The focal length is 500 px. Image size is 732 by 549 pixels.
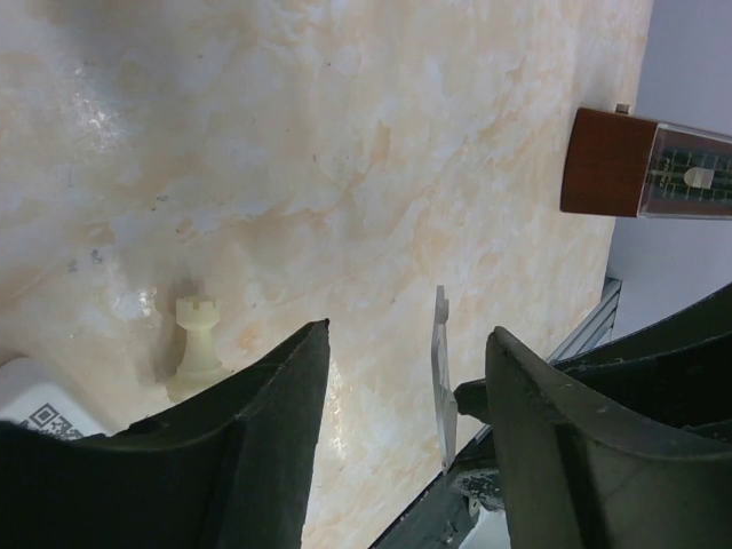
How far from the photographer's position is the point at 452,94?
277 mm

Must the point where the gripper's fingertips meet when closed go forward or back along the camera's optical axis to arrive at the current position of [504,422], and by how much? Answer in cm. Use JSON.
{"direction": "back", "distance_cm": 3.0}

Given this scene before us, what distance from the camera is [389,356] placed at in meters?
0.302

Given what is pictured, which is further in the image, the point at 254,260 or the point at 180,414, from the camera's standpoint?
the point at 254,260

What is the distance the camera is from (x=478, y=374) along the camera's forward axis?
1.339 ft

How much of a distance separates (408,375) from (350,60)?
197 mm

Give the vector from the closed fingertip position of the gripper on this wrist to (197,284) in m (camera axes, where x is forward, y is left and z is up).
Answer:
(0.044, 0.075, 0.016)

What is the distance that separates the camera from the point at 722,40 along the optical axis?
0.506 meters

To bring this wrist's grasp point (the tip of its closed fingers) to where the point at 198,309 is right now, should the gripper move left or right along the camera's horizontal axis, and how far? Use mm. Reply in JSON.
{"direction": "left", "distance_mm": 71}

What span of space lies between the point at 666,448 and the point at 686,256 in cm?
67.3

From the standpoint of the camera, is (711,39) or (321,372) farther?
(711,39)

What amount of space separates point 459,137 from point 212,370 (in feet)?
0.637

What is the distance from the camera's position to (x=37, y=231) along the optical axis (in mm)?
150

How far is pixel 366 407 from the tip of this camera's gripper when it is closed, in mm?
162

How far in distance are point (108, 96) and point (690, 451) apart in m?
0.169

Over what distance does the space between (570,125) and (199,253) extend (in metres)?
0.346

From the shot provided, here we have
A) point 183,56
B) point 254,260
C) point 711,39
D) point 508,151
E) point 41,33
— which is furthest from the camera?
point 711,39

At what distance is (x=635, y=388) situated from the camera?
0.502ft

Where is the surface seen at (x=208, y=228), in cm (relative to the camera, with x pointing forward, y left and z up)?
(18.9, 5.8, 1.7)

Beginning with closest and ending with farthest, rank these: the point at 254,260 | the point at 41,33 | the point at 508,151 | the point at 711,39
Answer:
1. the point at 41,33
2. the point at 254,260
3. the point at 508,151
4. the point at 711,39

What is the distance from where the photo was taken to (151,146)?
0.166 m

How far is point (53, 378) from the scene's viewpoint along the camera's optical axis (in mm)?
149

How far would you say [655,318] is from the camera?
0.673m

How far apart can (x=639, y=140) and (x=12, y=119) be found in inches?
16.16

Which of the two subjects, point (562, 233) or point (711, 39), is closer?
point (562, 233)

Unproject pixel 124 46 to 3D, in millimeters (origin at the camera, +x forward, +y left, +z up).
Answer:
(152, 72, 68)

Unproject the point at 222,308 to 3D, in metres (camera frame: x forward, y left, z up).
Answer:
(0.204, 0.057, -0.014)
